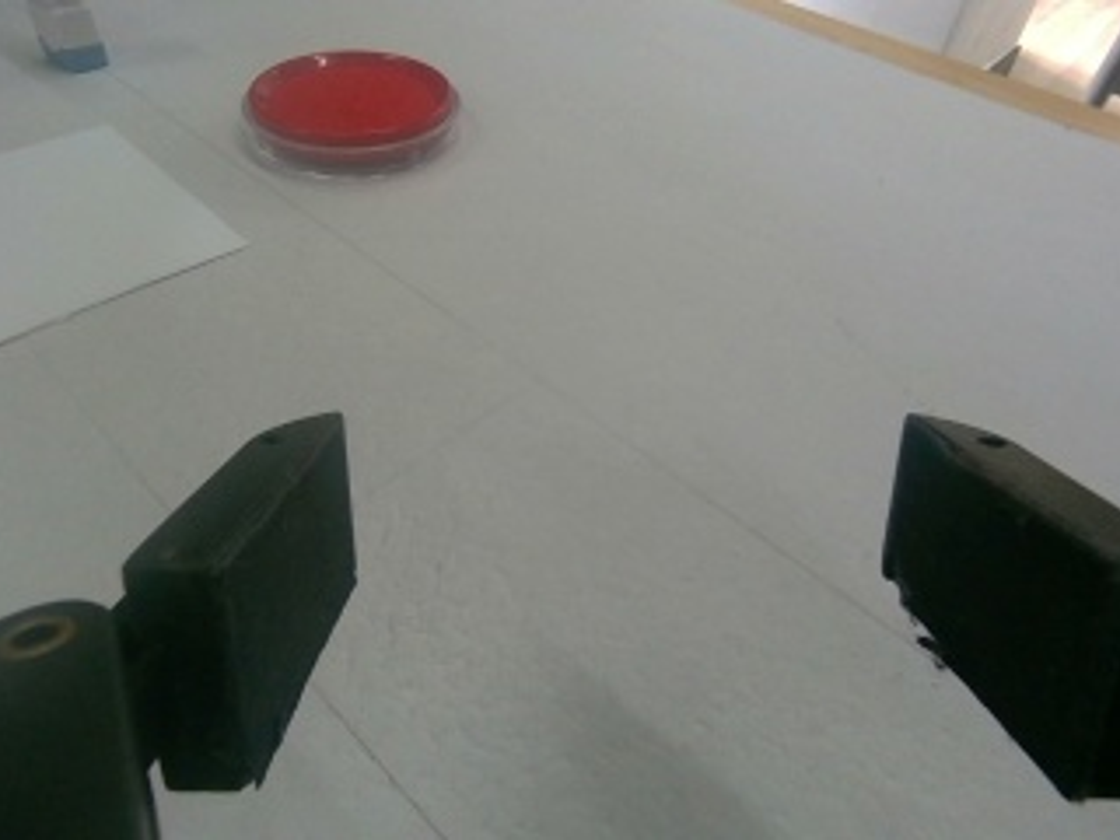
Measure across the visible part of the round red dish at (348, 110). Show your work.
True span ≈ 7.5 cm
Edges: (246, 110), (456, 110)
Apparent span = 456 − 246 = 210 px
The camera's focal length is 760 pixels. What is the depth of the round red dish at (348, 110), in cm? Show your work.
Depth = focal length × true span / apparent span = 760 × 7.5 / 210 = 27.1 cm
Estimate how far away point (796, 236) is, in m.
0.263
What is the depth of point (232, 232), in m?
0.242
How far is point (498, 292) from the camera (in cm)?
23.0
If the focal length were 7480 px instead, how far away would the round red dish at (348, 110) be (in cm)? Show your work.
Depth = focal length × true span / apparent span = 7480 × 7.5 / 210 = 267.1 cm
